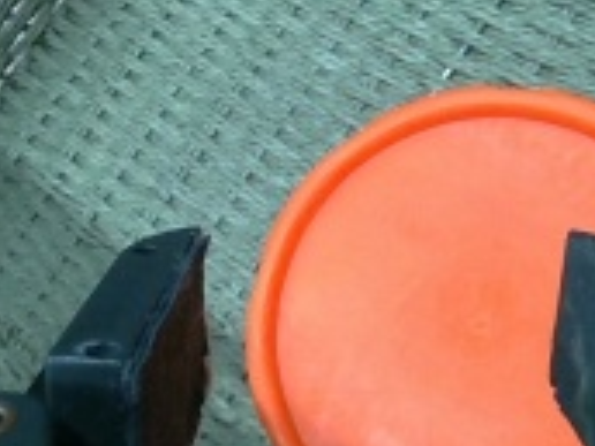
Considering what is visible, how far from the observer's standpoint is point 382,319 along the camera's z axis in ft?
0.787

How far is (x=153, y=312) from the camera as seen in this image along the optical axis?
80mm

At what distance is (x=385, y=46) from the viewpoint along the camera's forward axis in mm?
286

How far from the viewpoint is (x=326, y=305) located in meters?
0.247

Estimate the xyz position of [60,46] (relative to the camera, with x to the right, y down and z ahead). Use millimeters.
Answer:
(-110, -82, 351)

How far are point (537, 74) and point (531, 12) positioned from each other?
25mm

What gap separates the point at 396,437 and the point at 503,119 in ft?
0.347

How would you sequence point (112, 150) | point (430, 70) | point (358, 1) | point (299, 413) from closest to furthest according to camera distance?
point (299, 413) < point (430, 70) < point (358, 1) < point (112, 150)

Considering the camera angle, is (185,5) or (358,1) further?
(185,5)

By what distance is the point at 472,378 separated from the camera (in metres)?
0.225

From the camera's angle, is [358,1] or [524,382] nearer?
[524,382]

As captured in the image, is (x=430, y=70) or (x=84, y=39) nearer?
(x=430, y=70)

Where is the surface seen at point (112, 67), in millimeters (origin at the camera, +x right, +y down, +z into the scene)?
(-83, -70, 338)

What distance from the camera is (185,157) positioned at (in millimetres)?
307

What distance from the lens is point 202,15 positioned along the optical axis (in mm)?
325

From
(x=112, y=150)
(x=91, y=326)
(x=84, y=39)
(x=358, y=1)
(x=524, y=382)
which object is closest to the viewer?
(x=91, y=326)

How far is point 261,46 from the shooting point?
310 mm

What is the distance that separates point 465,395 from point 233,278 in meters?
0.098

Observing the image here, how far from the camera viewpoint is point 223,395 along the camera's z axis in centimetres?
26.8

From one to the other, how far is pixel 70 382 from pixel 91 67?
0.296 meters

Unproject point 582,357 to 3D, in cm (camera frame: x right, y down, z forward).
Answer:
(3.6, 1.7, 9.4)

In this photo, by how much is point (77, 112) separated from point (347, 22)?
12.8 centimetres

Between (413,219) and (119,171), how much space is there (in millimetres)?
136
